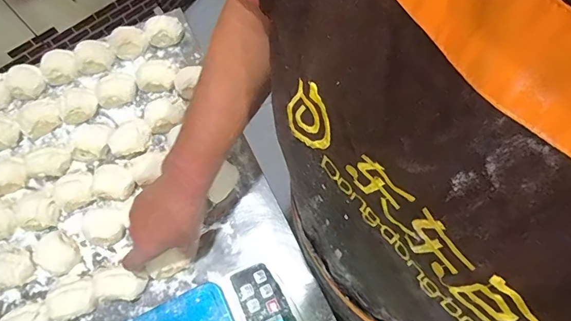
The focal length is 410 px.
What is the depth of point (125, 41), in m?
0.621
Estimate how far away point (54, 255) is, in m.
0.496
